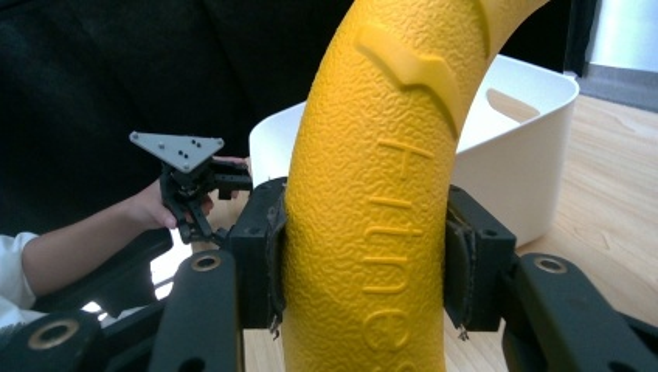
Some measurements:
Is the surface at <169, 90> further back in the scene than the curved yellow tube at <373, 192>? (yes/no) yes
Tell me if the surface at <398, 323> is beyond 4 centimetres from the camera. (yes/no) yes
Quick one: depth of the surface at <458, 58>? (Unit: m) 0.073 metres
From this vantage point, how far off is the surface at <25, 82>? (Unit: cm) 106.0 centimetres
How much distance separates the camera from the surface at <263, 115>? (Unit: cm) 139.5 centimetres
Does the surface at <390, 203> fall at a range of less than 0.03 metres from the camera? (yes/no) no
